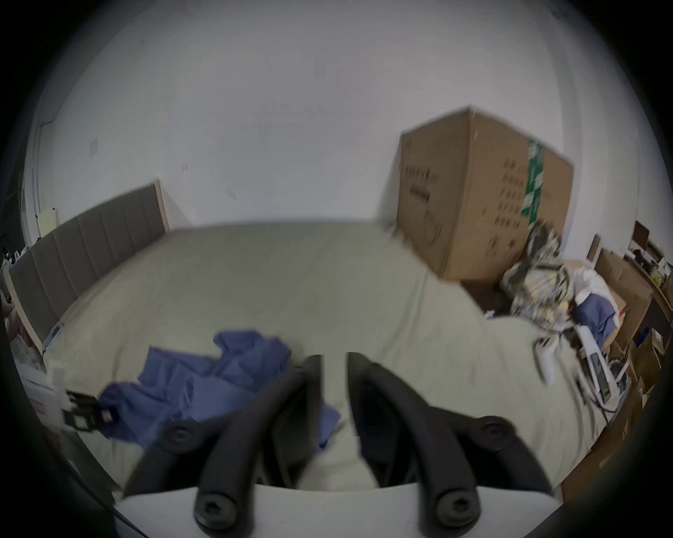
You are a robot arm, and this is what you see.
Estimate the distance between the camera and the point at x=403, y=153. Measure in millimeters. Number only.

840

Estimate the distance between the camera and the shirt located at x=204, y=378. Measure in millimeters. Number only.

247

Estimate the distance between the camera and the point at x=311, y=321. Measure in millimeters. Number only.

399

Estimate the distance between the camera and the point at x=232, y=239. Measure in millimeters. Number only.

805

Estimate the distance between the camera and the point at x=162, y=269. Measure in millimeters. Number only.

571

